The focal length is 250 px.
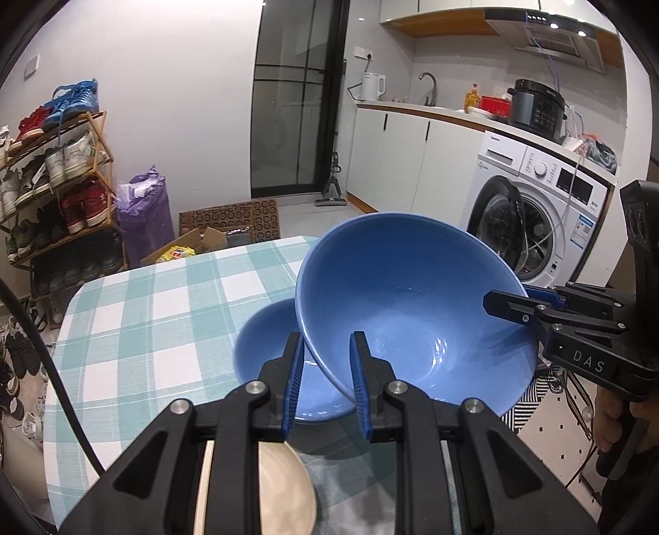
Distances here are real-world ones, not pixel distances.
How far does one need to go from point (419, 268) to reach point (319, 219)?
168.0cm

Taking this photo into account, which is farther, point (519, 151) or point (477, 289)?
point (519, 151)

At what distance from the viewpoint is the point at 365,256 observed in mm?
198

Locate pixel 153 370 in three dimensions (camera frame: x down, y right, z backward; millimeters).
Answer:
(149, -267, -298)

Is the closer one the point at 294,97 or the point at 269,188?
the point at 294,97

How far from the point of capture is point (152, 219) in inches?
29.04

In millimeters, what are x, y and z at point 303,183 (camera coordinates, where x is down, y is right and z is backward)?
(-736, -196, -1983)

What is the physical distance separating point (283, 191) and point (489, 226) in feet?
5.01

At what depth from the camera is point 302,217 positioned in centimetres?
182.3

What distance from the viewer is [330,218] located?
1.86m

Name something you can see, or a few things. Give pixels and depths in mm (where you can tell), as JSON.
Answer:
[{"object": "large blue bowl", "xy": [416, 305], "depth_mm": 211}, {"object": "desk", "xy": [136, 313], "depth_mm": 379}, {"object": "washing machine", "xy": [531, 214], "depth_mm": 768}, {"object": "cream plate", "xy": [284, 490]}]

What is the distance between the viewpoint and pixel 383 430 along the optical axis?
6.2 cm

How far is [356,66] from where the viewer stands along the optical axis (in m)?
1.47

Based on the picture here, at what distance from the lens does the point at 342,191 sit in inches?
83.19

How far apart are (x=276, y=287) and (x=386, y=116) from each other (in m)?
1.56

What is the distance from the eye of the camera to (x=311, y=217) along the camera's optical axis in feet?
6.03

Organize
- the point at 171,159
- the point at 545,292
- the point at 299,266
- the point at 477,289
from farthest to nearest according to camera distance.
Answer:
the point at 171,159
the point at 299,266
the point at 477,289
the point at 545,292

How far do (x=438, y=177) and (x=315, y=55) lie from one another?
50.57 inches
